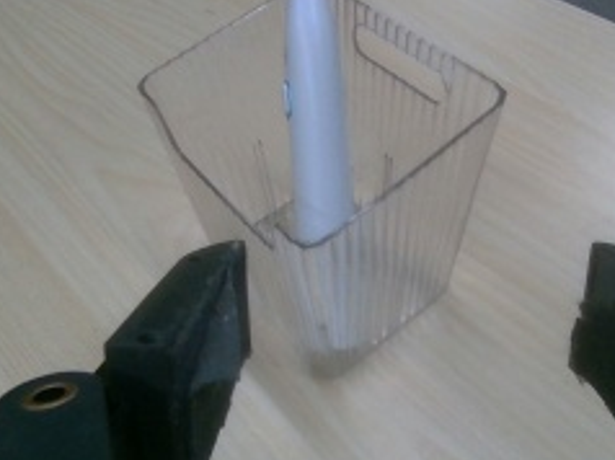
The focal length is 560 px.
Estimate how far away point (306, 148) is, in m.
0.21
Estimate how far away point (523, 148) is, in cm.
34.0
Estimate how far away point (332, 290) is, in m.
0.19
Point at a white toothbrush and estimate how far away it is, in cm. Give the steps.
Pixel: (313, 99)
Edge pixels: (286, 89), (343, 84)
Size in pixels = √((343 - 286)² + (89 - 84)²) = 57 px
True size ≈ 2.2 cm
Depth = focal length · true size / size in pixels = 560 · 2.2 / 57 = 21.6 cm
